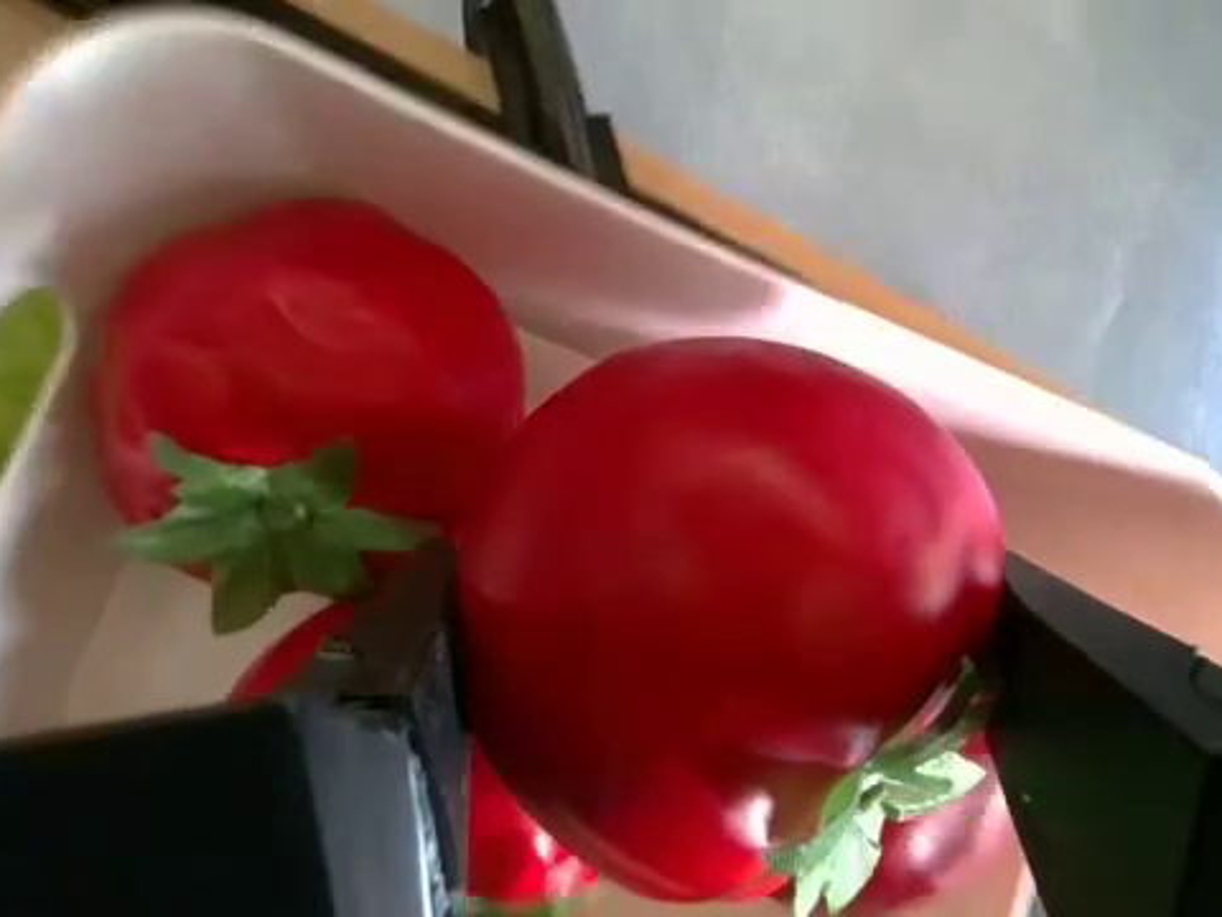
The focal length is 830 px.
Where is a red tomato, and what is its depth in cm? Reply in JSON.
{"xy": [734, 533], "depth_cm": 7.7}
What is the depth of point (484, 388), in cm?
13.5
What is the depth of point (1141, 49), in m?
1.257
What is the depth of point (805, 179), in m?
1.117
